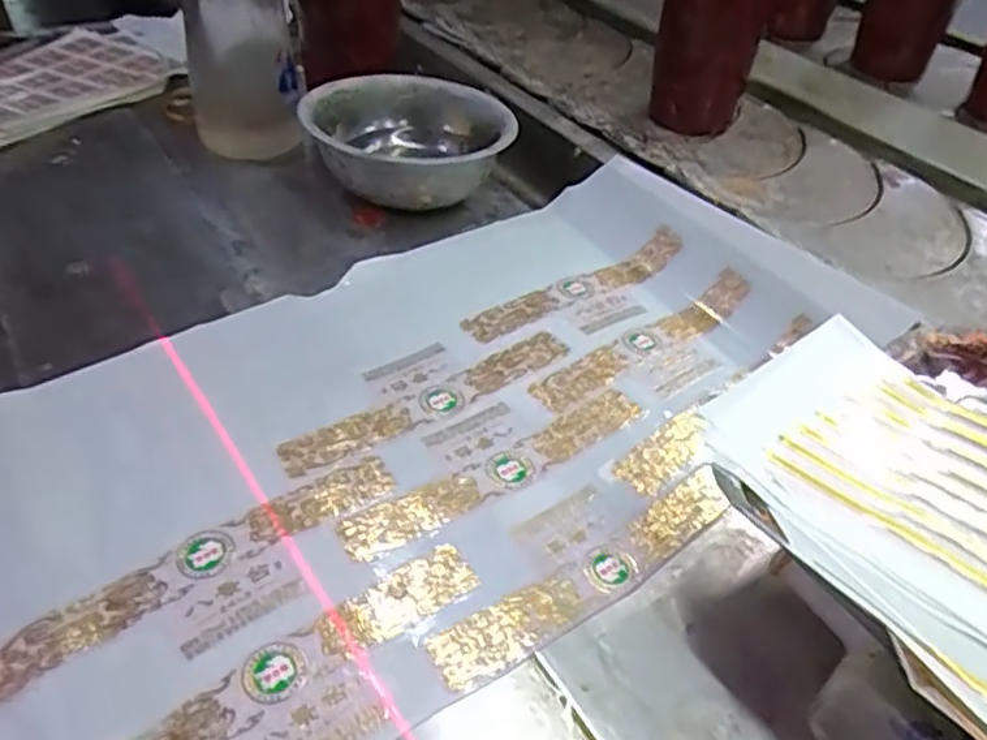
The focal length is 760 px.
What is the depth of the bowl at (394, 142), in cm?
60.2
